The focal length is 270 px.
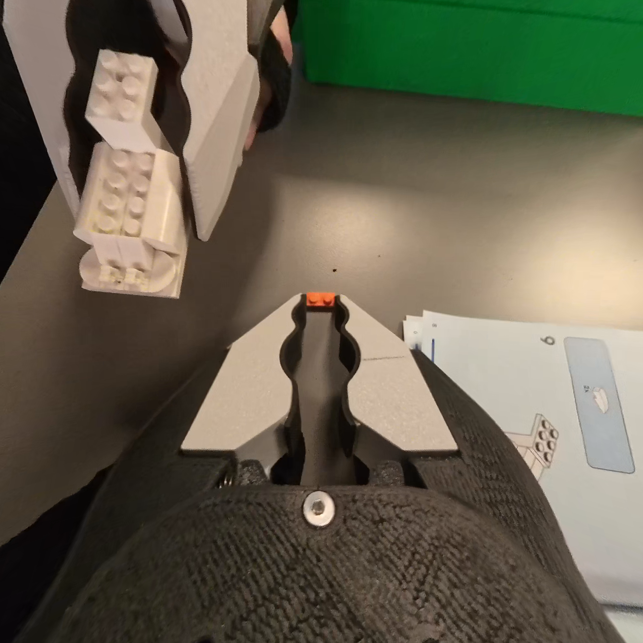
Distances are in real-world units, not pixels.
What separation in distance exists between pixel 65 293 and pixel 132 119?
124 mm

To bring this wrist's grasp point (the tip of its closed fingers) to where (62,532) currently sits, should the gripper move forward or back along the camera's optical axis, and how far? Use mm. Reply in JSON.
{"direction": "back", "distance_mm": 32}

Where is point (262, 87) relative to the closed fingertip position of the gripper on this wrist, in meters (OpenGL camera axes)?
(-0.034, 0.120, 0.000)

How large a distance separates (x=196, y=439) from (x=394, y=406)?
0.170ft

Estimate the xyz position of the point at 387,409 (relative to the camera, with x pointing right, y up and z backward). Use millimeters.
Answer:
(18, -24, -74)

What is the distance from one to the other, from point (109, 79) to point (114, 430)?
144 mm

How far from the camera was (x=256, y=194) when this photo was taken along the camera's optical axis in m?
0.177

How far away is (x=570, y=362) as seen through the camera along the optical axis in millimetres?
141

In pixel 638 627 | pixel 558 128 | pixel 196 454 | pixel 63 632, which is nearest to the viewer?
pixel 63 632

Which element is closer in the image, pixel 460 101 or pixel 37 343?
pixel 37 343

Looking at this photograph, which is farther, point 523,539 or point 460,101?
point 460,101

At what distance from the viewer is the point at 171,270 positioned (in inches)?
3.78

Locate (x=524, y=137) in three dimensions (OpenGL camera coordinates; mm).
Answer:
(146, 132, -194)

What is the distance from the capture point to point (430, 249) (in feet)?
0.548

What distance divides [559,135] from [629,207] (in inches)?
2.73

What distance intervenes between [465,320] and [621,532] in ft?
0.352

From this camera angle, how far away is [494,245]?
0.168 m

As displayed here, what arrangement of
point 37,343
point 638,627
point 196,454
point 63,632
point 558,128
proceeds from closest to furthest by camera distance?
point 63,632
point 196,454
point 638,627
point 37,343
point 558,128

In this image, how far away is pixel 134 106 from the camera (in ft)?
0.270

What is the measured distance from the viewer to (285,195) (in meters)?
0.178

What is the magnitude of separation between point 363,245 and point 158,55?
0.138 m

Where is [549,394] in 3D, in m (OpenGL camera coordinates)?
(0.111, -0.036, -0.132)

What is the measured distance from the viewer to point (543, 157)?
189 mm

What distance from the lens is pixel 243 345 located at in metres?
0.097

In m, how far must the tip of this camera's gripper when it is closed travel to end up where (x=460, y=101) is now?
0.192

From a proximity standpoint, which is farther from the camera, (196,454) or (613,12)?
(613,12)

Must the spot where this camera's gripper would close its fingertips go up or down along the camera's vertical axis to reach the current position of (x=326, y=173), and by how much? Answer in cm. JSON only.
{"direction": "up", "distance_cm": 8.7}
